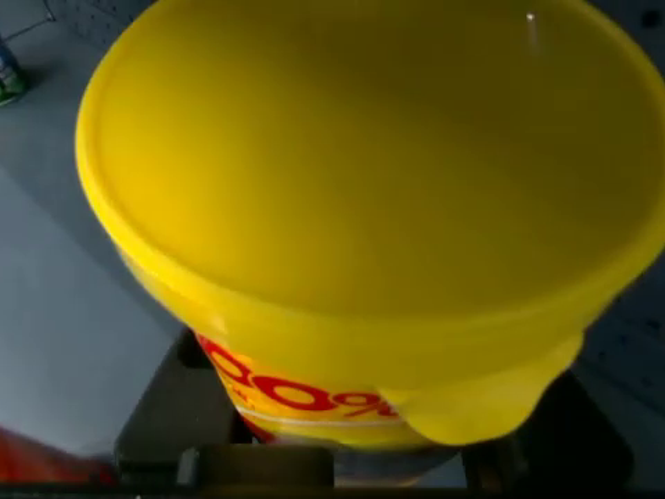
> Estimate how far pixel (79, 405) lies from pixel (65, 352) in the physical scene.
Measured in 3D, the distance from pixel (65, 352) to pixel (79, 405) is 3.6 cm.
> What is the distance between the camera and pixel (649, 25)?
Along the camera's viewing axis, pixel (649, 25) is 15.4 cm out.
> How far is pixel (36, 316) from me, looking through this camera?
Pixel (36, 316) sits 27.7 cm from the camera.
